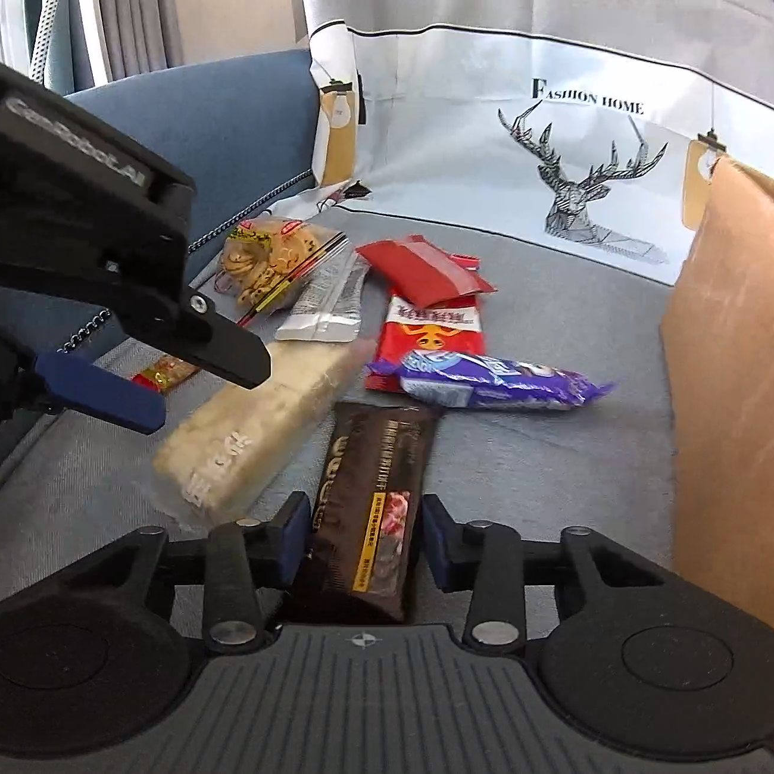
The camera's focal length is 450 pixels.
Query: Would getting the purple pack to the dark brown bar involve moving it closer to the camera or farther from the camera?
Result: Closer
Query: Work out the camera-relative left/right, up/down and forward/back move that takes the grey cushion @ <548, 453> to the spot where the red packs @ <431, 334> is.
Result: Left by 47mm / up by 62mm / forward by 55mm
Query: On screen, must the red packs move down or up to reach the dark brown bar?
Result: Down
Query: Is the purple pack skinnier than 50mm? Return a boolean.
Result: True
